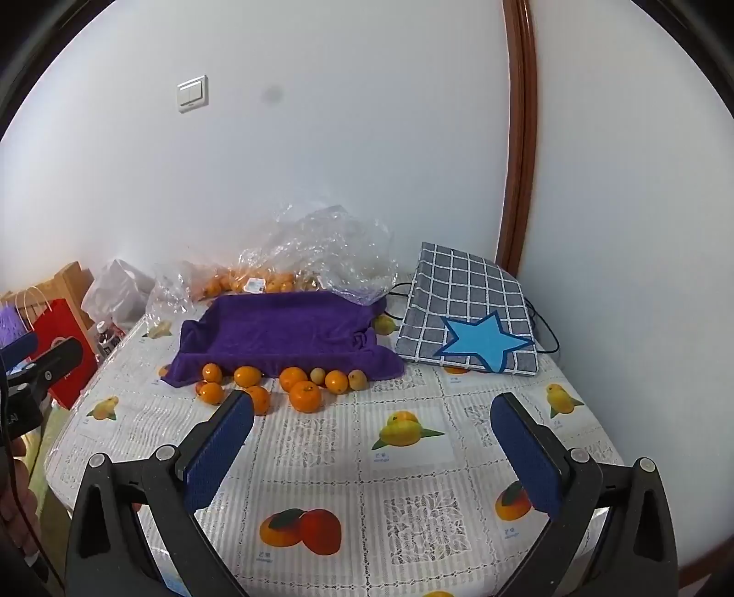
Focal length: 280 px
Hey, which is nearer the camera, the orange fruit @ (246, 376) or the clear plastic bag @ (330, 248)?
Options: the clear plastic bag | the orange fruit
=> the orange fruit
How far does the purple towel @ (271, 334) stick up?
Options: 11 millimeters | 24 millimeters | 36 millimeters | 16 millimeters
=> 36 millimeters
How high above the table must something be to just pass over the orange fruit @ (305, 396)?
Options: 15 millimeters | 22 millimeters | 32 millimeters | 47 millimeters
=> 32 millimeters
